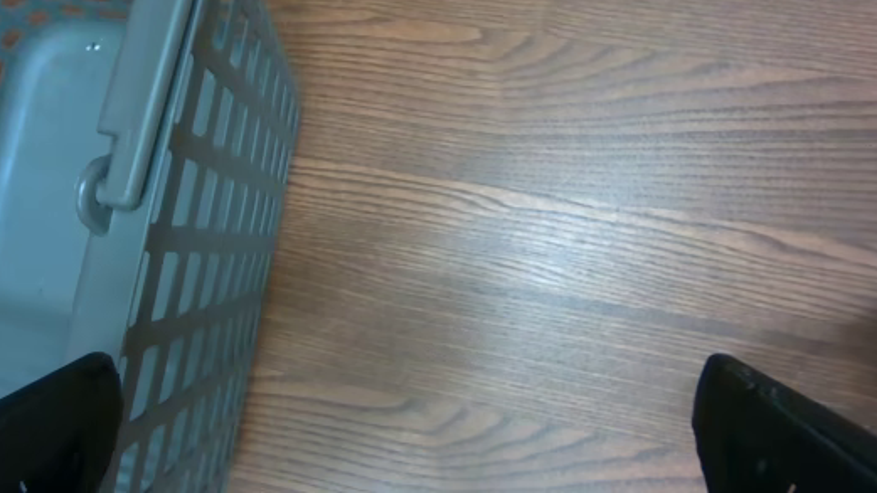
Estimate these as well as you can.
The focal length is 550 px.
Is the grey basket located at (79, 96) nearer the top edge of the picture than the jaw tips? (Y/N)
Y.

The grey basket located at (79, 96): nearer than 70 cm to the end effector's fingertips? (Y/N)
Y.

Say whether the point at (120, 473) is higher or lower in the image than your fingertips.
Lower.

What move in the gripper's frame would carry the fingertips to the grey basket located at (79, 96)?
Left by 26.1 cm; down by 5.3 cm; forward by 36.1 cm.

